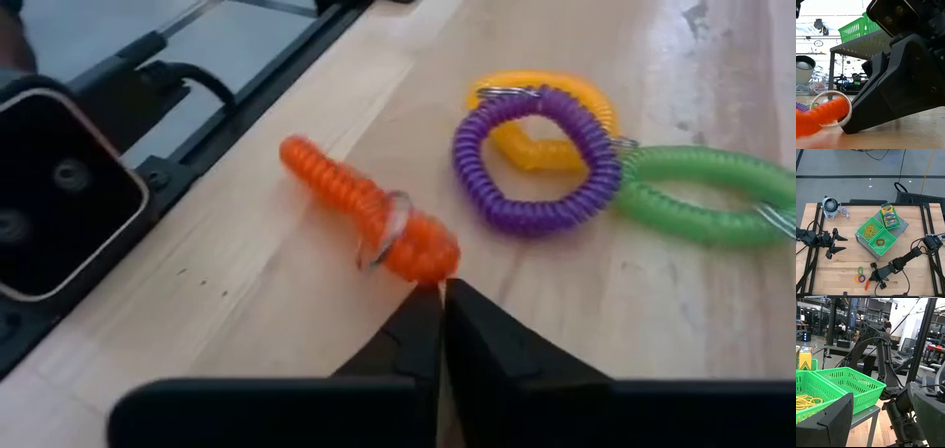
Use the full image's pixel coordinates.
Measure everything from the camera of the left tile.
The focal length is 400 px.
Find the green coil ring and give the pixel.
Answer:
[708, 198]

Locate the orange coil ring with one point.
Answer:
(367, 212)

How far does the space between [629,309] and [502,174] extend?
5.6 cm

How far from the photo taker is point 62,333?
0.110m

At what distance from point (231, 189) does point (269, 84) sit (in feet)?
0.211

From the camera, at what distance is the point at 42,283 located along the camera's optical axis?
0.104 metres

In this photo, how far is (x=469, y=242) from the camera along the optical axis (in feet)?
0.392

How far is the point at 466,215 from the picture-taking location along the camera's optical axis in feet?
0.412

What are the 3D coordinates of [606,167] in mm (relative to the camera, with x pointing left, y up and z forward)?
(-59, 17, 115)

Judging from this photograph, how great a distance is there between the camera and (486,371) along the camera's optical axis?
0.210 feet

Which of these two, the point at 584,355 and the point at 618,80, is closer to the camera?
the point at 584,355

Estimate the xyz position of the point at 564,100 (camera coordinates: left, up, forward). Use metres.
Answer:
(-0.051, 0.040, 0.125)

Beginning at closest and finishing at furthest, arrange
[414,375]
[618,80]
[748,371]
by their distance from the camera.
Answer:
[414,375] < [748,371] < [618,80]

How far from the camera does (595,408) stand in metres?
0.035

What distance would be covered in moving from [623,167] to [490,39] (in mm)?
96

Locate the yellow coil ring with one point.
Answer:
[547, 155]

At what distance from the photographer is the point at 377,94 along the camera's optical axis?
0.548 feet

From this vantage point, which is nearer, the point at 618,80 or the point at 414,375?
the point at 414,375

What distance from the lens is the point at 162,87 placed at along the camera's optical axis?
0.134 meters

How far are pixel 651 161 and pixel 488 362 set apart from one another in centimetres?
10.2
